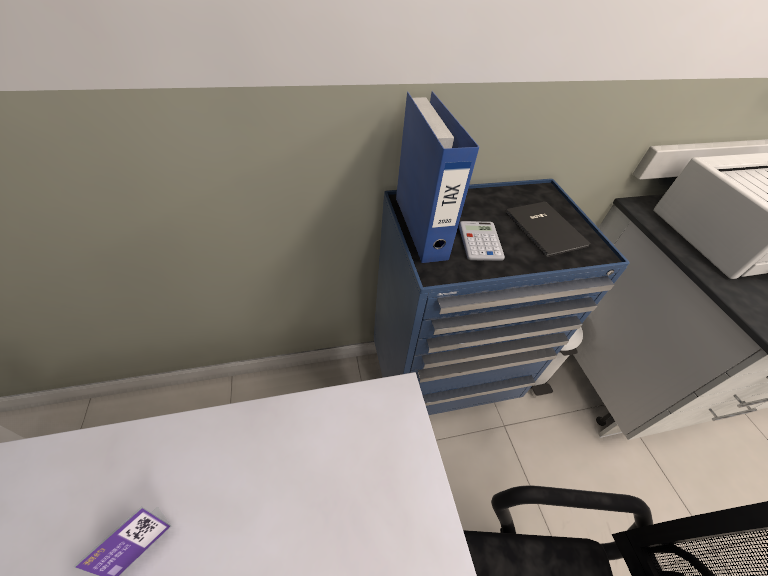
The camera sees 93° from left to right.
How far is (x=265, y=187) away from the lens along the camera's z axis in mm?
1059

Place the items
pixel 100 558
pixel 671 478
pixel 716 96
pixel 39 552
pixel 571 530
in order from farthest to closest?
pixel 671 478, pixel 571 530, pixel 716 96, pixel 39 552, pixel 100 558

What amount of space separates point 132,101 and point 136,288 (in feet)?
2.128

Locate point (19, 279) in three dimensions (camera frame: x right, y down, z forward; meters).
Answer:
(-1.114, -0.026, 1.113)

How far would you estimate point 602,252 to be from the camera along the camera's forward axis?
3.387 ft

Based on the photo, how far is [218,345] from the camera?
61.74 inches

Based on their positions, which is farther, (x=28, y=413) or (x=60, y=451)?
(x=28, y=413)

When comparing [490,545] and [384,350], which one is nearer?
[490,545]

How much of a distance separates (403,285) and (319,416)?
41.9cm

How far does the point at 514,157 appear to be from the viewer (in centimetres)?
116.7

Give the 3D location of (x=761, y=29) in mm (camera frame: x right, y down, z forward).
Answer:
(1059, -725, 1022)

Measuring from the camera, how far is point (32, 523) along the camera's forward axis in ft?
2.313

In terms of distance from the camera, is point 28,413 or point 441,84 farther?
point 28,413

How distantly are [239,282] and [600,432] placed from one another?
1.679 meters

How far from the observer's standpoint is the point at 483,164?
1.162m

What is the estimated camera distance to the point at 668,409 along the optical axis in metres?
1.304

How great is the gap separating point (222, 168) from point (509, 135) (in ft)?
2.750

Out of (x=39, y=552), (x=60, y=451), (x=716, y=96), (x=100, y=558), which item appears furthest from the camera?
(x=716, y=96)

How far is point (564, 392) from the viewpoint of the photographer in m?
1.794

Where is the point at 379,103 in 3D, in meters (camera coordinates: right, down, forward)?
(-0.012, -0.481, 0.950)

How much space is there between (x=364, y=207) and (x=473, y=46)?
1.723 feet

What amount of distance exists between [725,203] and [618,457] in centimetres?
111.8

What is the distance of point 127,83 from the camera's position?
80.1 cm
